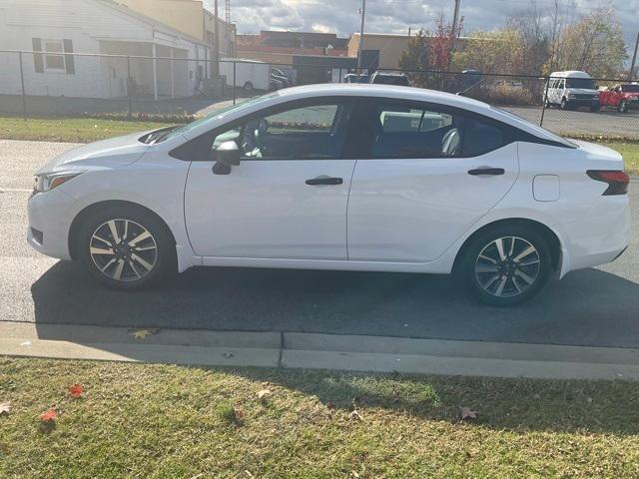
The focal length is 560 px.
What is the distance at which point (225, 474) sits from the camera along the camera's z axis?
2.53 m

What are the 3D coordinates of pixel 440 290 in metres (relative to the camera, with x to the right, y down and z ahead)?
(1.08, 0.46, 4.95)

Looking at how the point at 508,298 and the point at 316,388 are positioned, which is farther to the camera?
the point at 508,298

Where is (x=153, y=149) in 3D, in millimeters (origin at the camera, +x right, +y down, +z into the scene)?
(-1305, -709, 4367)

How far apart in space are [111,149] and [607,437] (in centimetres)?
397

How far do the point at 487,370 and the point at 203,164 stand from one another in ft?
8.29

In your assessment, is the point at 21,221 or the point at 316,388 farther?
the point at 21,221

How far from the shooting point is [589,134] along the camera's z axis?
1847 centimetres

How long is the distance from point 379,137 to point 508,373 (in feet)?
6.52

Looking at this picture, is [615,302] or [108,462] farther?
[615,302]

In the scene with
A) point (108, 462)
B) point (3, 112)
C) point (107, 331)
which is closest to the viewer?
point (108, 462)

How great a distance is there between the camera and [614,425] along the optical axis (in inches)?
118

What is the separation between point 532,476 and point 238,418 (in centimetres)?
146

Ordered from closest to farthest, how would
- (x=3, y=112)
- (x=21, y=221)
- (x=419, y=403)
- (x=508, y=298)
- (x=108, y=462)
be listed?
(x=108, y=462) < (x=419, y=403) < (x=508, y=298) < (x=21, y=221) < (x=3, y=112)

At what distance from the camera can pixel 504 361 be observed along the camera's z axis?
145 inches

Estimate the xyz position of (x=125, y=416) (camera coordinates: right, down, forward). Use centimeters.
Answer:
(-101, 92, 288)

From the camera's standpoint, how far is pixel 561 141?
4477mm

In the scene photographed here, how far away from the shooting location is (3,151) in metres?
10.8

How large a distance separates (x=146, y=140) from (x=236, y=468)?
3084mm

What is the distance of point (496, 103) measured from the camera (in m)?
31.5

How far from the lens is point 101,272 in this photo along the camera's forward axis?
4.50 m

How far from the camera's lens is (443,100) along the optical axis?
4.45 meters

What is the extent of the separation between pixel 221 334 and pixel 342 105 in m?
2.01
